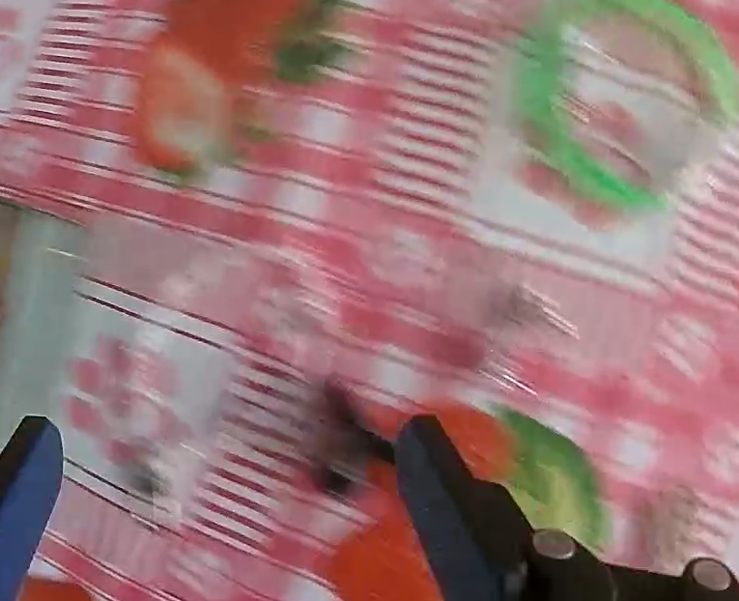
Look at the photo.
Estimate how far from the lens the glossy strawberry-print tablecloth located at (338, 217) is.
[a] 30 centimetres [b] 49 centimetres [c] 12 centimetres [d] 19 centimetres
[d] 19 centimetres
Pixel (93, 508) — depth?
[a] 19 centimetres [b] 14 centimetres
[a] 19 centimetres
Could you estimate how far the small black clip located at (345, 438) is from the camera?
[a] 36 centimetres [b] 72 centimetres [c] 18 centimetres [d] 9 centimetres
[c] 18 centimetres
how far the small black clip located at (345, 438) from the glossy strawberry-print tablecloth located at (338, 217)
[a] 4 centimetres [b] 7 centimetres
[b] 7 centimetres
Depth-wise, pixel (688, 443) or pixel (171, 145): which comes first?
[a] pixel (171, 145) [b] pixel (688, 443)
[b] pixel (688, 443)
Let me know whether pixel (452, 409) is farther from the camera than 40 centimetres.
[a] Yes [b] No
[b] No
